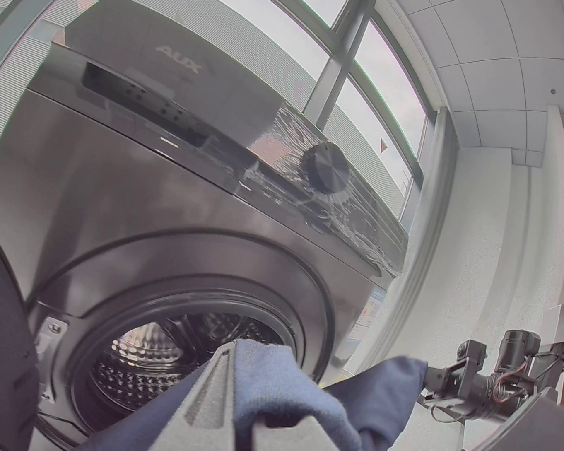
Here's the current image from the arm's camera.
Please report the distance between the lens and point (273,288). 25.0 centimeters
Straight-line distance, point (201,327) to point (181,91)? 54.7 centimeters
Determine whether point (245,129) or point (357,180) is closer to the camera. point (245,129)
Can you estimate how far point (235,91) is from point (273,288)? 21.3 centimeters
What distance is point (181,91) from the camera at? 14.2 centimeters
